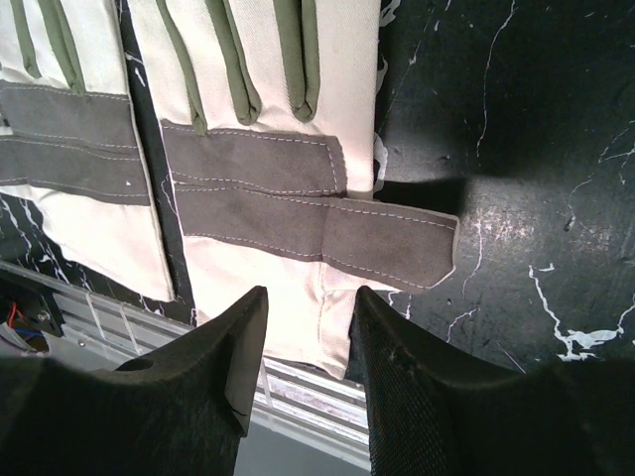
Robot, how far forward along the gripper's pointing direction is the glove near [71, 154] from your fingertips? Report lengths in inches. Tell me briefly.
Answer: Around 5.7 inches to go.
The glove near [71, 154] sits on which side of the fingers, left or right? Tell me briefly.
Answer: It's left for the glove near [71, 154].
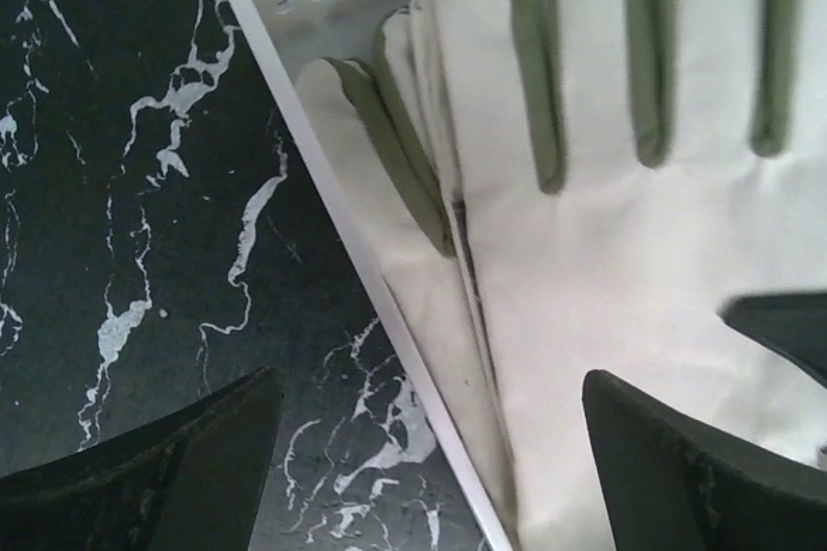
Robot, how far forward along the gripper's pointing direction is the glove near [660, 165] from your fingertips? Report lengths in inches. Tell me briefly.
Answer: Around 3.0 inches to go.
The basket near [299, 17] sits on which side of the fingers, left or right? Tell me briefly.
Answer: It's left for the basket near [299, 17].
